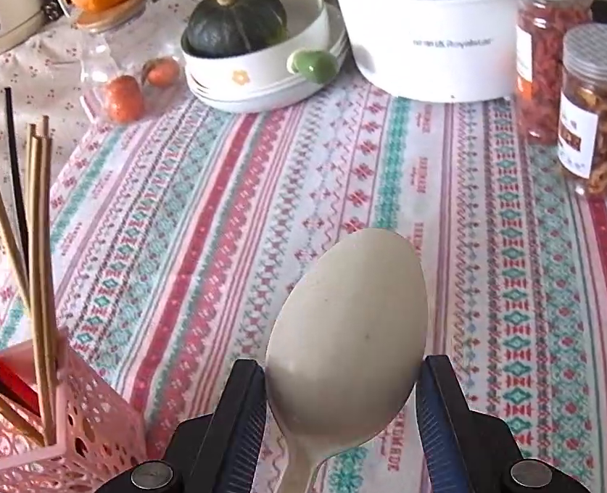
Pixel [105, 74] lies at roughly 22.1 inches from the camera.
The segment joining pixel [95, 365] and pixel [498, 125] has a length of 15.4 inches.
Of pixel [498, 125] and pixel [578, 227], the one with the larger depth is pixel [498, 125].
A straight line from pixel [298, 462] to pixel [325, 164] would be 14.3 inches long.
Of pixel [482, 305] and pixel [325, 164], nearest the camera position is pixel [482, 305].
